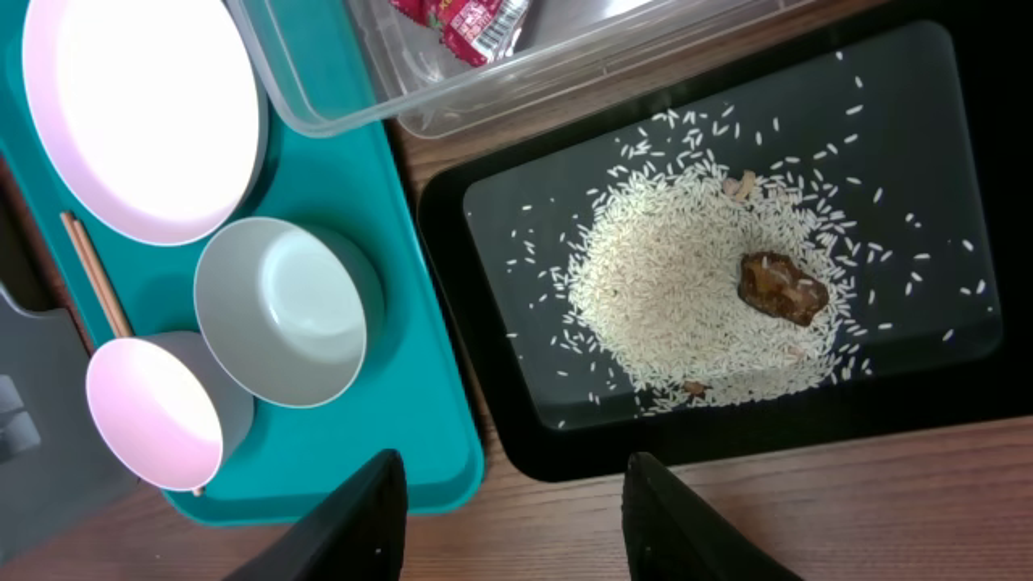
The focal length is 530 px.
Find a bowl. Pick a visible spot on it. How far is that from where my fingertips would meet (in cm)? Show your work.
Where the fingertips would meet: pixel (511, 480), depth ≈ 9.5 cm
Bowl: pixel (288, 296), depth ≈ 35.9 cm
Ahead = object depth - fingertip depth = 35.9 - 9.5 = 26.4 cm
Right of the fingertips ≈ -15.4 cm
Down from the fingertips ≈ -3.0 cm
Total distance = √(ahead² + right² + down²) = √(26.4² + (-15.4)² + (-3.0)²) = 30.7 cm
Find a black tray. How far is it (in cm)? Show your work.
Pixel: (909, 401)
Edge pixels: (439, 282), (1012, 200)
Apparent size = √((1012 - 439)² + (282 - 200)²) = 579 px
True size ≈ 27.8 cm
Depth = focal length × true size / apparent size = 530 × 27.8 / 579 = 25.4 cm
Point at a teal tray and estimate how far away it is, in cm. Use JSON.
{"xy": [331, 186], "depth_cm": 33.3}
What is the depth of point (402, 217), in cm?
32.2
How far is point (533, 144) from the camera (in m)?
0.282
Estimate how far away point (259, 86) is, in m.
0.308
